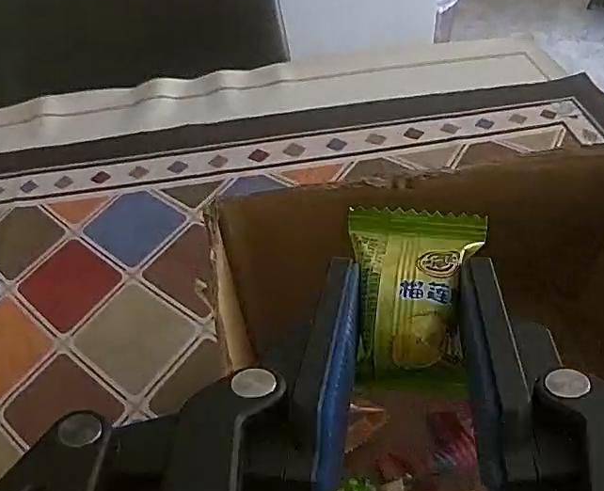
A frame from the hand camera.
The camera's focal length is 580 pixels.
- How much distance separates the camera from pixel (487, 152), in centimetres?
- 49.3 centimeters
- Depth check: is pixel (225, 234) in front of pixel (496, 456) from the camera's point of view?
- no
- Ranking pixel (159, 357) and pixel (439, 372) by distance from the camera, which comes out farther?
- pixel (159, 357)
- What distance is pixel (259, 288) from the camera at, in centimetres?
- 29.4 centimeters
